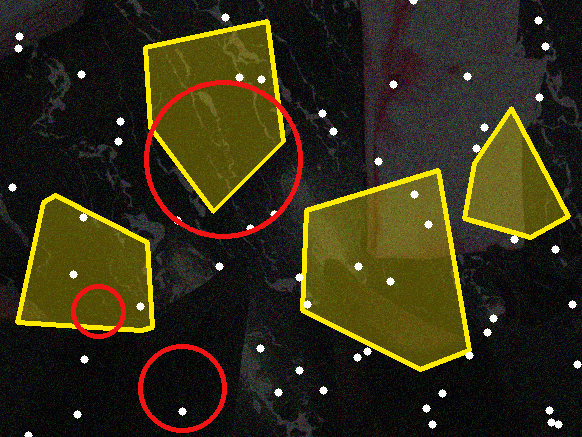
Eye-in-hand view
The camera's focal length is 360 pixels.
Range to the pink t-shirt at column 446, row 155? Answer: 36.4 cm
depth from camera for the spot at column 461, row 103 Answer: 36.1 cm
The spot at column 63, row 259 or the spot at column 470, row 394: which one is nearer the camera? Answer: the spot at column 470, row 394
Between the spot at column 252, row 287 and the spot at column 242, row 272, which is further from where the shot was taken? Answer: the spot at column 252, row 287
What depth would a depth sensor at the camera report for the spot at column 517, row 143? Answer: 37.6 cm
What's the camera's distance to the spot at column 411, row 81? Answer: 33.3 cm
